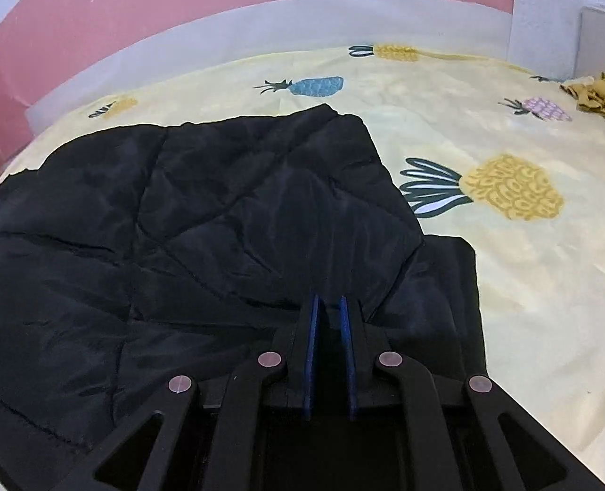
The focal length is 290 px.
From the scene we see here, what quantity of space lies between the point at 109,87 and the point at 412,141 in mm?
902

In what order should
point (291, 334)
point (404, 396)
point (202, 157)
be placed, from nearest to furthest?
point (404, 396), point (291, 334), point (202, 157)

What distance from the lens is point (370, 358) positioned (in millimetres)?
81

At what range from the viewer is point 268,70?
0.577 metres

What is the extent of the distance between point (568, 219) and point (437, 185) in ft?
0.472

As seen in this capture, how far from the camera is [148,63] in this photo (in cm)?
62.9

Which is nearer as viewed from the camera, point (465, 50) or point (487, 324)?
point (487, 324)

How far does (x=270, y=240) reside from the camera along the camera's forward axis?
0.150m

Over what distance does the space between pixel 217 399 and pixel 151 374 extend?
2.80 inches

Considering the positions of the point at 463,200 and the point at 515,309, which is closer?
the point at 515,309

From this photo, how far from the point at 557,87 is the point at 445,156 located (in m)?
0.658

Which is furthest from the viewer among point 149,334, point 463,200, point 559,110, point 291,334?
point 559,110

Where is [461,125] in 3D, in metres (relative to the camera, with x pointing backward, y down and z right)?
(-0.344, -0.172, 0.226)

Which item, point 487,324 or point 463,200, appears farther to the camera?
point 463,200

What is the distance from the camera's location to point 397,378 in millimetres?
69

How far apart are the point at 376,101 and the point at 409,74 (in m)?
0.189

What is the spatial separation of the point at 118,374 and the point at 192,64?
0.803 m

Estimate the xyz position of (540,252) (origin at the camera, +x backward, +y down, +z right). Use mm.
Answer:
(-174, 8, 188)

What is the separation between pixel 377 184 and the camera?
6.27 inches

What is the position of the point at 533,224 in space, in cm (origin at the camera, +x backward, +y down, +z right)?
(-19.5, -1.6, 20.0)

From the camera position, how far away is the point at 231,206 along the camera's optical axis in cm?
16.1

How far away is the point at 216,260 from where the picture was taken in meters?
0.148

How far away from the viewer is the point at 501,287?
6.35 inches
